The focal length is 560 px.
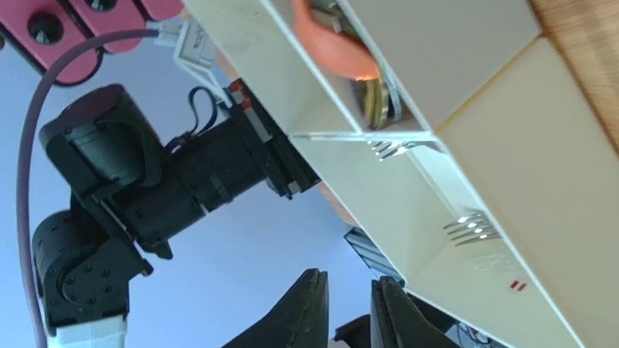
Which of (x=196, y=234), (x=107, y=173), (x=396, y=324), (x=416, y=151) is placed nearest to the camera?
(x=396, y=324)

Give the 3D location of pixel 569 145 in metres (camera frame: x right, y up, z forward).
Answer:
(0.120, 0.013, 0.251)

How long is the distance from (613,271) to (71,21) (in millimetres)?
522

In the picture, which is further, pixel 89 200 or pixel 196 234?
pixel 196 234

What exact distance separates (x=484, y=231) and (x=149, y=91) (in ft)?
1.884

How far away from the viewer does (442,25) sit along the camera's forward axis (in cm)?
22.8

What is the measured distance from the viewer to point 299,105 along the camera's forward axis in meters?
0.440

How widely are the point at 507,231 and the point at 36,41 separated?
1.573 ft

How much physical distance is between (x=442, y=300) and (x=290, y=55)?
22.3cm

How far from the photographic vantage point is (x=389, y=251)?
472 mm

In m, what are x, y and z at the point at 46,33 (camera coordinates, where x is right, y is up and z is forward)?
(-0.241, 0.128, 0.542)

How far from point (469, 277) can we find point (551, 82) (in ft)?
0.731

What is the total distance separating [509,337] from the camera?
14.06 inches

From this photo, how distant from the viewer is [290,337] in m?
0.094

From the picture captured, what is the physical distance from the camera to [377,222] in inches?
18.34

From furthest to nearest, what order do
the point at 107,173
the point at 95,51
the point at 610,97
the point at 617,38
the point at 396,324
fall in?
the point at 95,51
the point at 107,173
the point at 610,97
the point at 617,38
the point at 396,324

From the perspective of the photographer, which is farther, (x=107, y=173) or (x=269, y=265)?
(x=269, y=265)

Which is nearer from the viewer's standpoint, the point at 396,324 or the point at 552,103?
the point at 396,324

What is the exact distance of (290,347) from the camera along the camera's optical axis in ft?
0.294

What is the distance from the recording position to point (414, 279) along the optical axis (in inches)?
18.87

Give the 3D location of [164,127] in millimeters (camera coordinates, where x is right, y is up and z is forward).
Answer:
(-214, 67, 861)

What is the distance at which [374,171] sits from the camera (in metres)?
0.461

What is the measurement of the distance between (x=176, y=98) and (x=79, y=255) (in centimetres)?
49.1
